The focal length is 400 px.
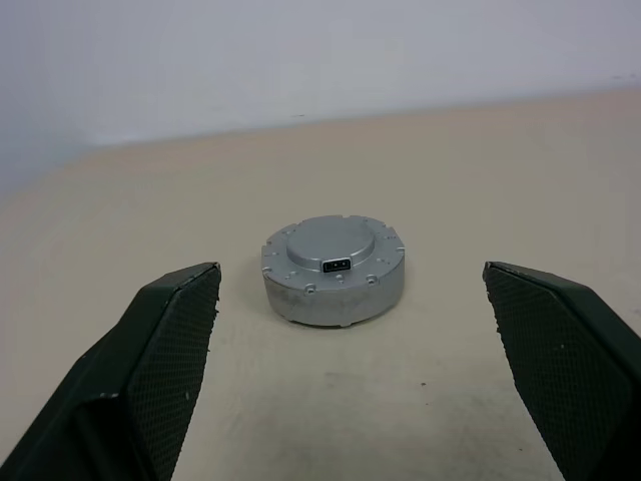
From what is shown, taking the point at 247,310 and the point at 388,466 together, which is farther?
the point at 247,310

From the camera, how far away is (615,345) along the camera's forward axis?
6.2cm

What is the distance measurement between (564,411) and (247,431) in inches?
5.24

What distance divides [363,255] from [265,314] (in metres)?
0.069

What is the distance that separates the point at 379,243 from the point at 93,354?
19.2 centimetres

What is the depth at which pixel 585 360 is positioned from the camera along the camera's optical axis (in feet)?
0.215

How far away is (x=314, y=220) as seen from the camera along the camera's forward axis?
0.264m

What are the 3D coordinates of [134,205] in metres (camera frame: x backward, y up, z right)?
(-0.421, 0.039, -0.199)

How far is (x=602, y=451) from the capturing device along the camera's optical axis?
62mm

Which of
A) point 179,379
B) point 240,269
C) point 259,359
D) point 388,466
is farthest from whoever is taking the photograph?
point 240,269

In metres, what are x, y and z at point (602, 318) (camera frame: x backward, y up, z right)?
(-0.067, -0.013, 0.049)

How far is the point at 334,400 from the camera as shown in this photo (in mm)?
179

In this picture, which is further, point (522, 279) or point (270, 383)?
point (270, 383)

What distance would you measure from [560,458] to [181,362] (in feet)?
0.238

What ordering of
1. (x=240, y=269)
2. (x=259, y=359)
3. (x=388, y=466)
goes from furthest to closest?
(x=240, y=269) → (x=259, y=359) → (x=388, y=466)

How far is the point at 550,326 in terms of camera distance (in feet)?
0.245

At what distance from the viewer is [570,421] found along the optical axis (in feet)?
0.227

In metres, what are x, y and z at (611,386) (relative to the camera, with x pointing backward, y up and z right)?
(-0.061, -0.022, 0.045)

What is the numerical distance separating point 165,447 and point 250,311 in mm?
175

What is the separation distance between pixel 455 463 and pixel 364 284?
0.307ft

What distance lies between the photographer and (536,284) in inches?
3.16

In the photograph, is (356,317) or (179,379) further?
(356,317)

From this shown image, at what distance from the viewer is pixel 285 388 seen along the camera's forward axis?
0.188 m
